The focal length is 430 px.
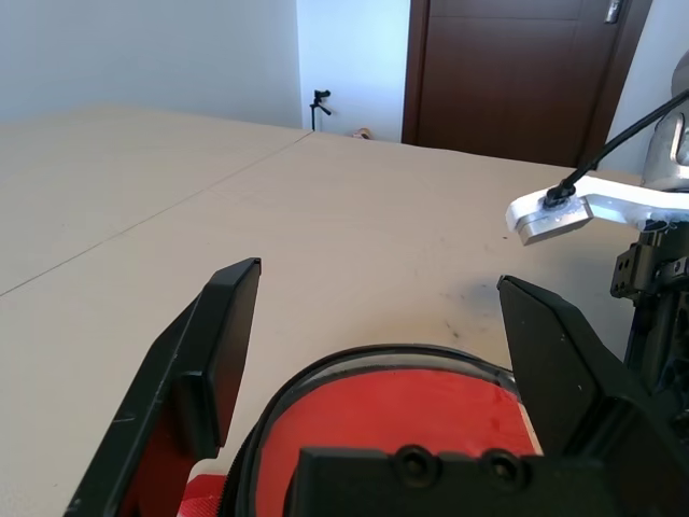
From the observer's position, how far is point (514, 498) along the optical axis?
0.055 m

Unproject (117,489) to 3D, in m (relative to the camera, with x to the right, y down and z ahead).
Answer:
(-0.031, 0.031, 0.057)

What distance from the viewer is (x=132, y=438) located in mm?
64

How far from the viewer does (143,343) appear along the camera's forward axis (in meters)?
0.293

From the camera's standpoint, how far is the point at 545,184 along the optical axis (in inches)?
20.35

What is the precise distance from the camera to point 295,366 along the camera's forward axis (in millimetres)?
278

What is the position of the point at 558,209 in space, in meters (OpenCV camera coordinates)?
(0.137, -0.032, 0.272)

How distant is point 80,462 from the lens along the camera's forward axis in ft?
0.715

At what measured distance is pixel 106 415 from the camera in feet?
0.795

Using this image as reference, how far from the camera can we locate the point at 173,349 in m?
0.082

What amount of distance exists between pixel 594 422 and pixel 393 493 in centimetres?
4.8

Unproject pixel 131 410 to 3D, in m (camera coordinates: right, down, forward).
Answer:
(-0.034, 0.024, 0.069)

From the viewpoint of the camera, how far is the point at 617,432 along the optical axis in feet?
0.258

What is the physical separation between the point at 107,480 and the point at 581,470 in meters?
0.066
